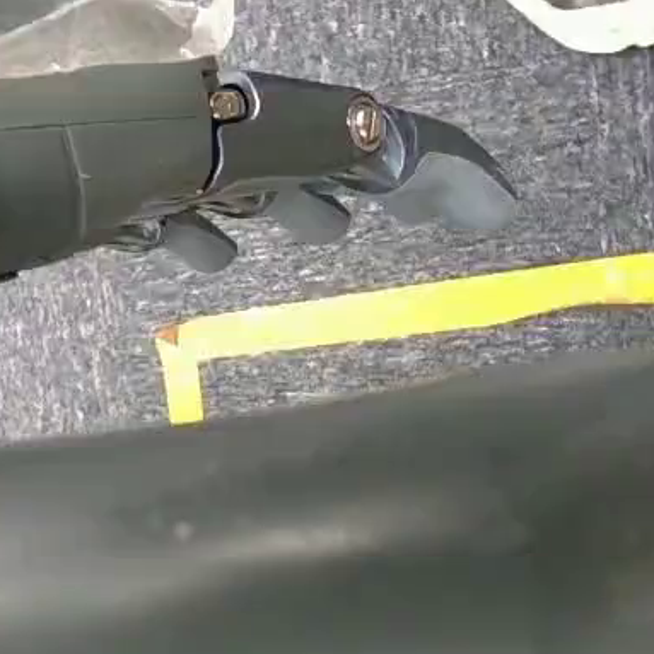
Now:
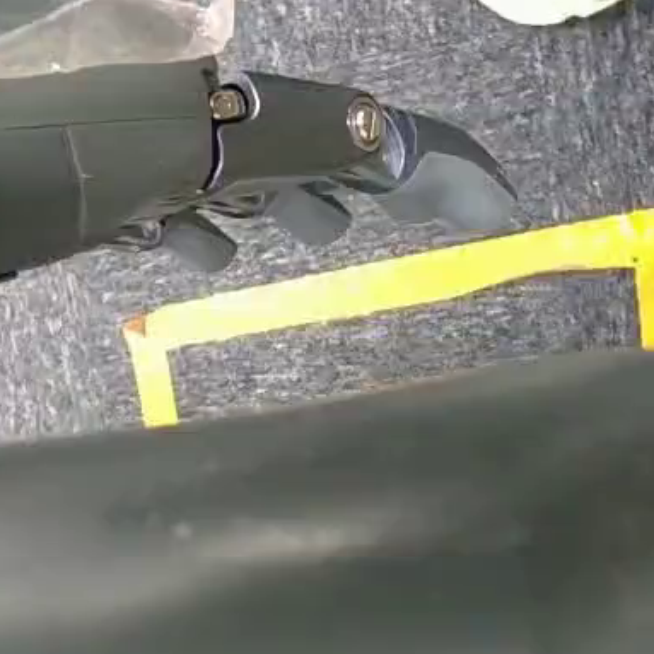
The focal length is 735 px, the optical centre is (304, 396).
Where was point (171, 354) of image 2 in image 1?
[202, 365]
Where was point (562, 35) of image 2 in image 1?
[620, 63]
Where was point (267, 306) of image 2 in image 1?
[301, 323]
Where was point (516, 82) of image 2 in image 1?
[570, 110]
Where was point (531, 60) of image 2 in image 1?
[587, 88]
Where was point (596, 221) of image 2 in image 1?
[645, 255]
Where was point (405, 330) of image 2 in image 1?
[442, 355]
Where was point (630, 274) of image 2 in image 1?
out of view
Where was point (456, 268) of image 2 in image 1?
[497, 296]
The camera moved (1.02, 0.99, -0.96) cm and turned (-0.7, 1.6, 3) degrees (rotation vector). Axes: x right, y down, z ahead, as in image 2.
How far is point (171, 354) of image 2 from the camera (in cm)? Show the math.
Match in image 1: (202, 365)
Lens distortion: small
Corrected for the turn = (202, 365) rotated by (0.7, -1.6, -3) degrees = (179, 362)
Shift in x = 179 - 171 = 8 px, too small to triangulate
Estimated depth: about 77.2 cm
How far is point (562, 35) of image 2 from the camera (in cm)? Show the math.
Match in image 1: (620, 63)
Lens distortion: small
Corrected for the turn = (620, 63) rotated by (0.7, -1.6, -3) degrees = (580, 40)
Shift in x = 580 - 562 = 18 px
Pixels from centre = 580 - 304 = 276 px
Depth = (focal length * move right - pixels from centre * move ahead) / shift = (735 * 1.02 - 276 * (-0.96)) / 18 = (749.7 - (-264.96)) / 18 = 1014.66 / 18 = 56.4 cm
